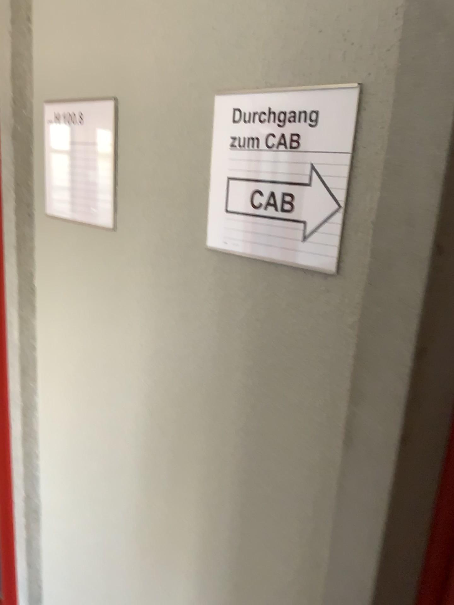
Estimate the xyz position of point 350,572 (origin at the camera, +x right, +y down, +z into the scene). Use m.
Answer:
(0.15, 0.34, 0.62)

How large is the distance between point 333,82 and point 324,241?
18 cm

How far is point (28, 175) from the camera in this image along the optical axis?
39.8 inches

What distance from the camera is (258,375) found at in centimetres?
71

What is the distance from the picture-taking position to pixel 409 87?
487 millimetres

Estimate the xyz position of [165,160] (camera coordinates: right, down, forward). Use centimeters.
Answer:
(-9, -21, 77)

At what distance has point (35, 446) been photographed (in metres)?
1.17

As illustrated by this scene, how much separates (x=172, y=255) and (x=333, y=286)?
283 millimetres

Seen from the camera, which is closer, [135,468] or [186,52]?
[186,52]

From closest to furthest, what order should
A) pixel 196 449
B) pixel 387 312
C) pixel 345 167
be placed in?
pixel 387 312, pixel 345 167, pixel 196 449

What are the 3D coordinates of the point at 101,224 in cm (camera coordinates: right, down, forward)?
(-22, -13, 89)

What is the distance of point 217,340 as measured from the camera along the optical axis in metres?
0.75

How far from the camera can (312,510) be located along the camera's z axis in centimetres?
68

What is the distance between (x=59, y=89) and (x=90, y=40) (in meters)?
0.12

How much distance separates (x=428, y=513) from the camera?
63cm

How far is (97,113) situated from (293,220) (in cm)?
44

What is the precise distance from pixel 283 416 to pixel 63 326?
1.77 ft

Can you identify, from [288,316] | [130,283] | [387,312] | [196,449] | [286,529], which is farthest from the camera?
[130,283]

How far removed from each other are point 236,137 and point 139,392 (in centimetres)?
47

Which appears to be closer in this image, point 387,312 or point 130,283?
point 387,312

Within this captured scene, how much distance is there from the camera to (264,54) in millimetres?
631

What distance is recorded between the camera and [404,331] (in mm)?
521

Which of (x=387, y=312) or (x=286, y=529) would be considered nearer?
(x=387, y=312)
